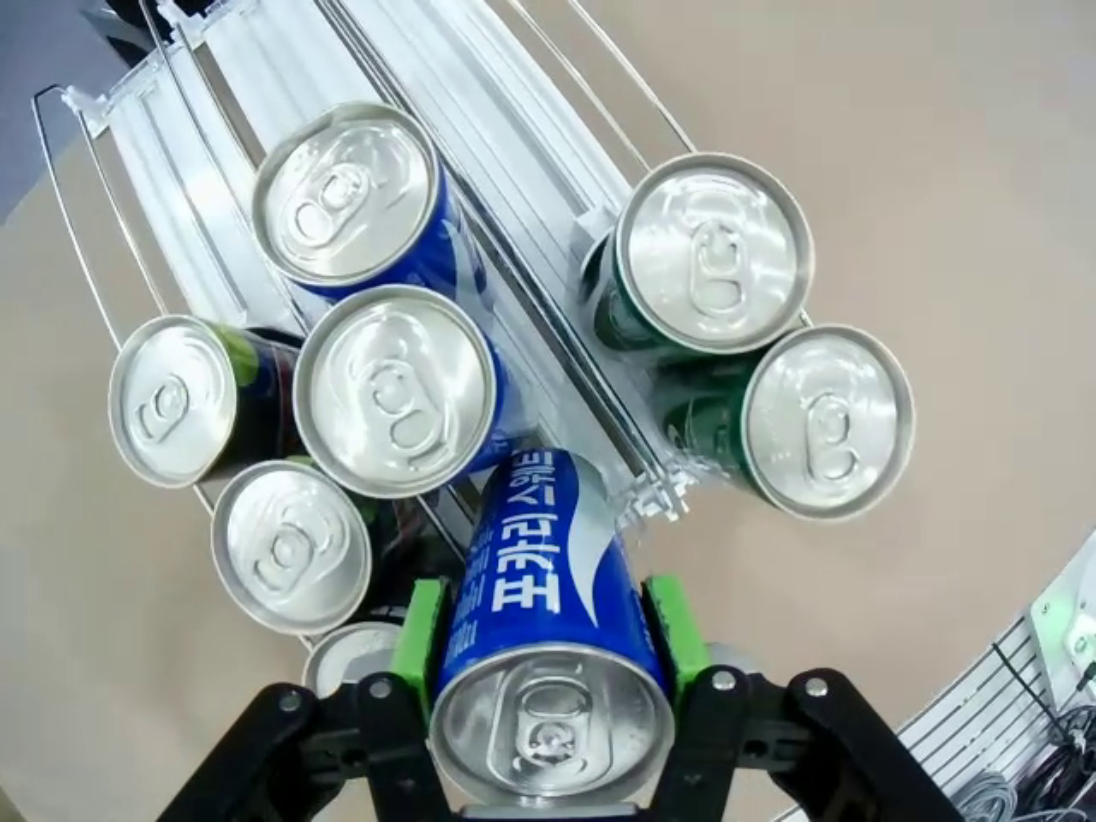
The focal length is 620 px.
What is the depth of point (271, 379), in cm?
18.4
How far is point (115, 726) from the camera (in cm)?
29.3
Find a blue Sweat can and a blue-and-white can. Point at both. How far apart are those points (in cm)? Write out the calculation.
Blue Sweat can: pixel (408, 406), depth ≈ 14.3 cm
Blue-and-white can: pixel (355, 213), depth ≈ 13.9 cm
Gap across the image ≈ 4.9 cm
Depth gap = 14.3 − 13.9 = 0.4 cm
Total distance = √(gap across the image² + depth gap²) = √(4.9² + 0.4²) = 4.9 cm
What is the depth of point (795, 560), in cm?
29.7
